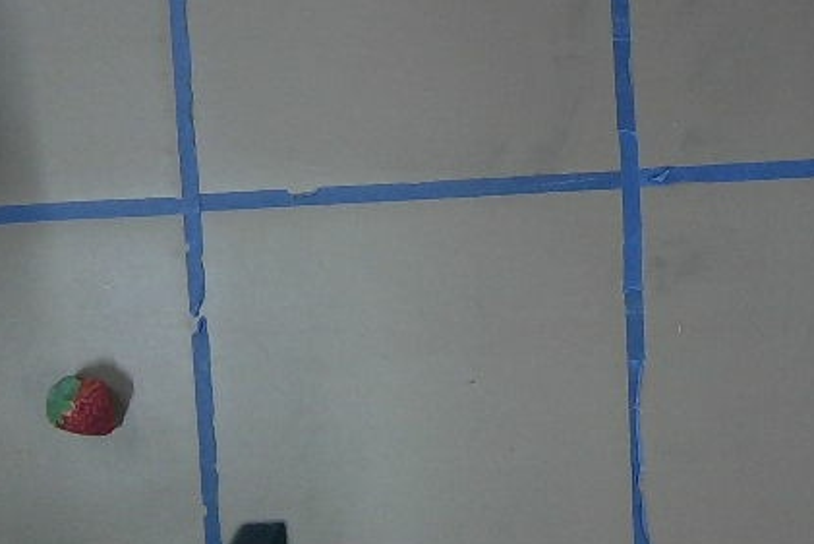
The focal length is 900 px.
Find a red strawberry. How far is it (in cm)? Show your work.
Location: (84, 407)
Opposite edges: (83, 378), (83, 434)
Size in pixels = 434 - 378 = 56 px
True size ≈ 2.9 cm
Distance = focal length * true size / size in pixels = 900 * 2.9 / 56 = 46.6 cm
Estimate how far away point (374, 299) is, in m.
0.50
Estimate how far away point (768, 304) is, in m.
0.49
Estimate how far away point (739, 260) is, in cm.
49.3
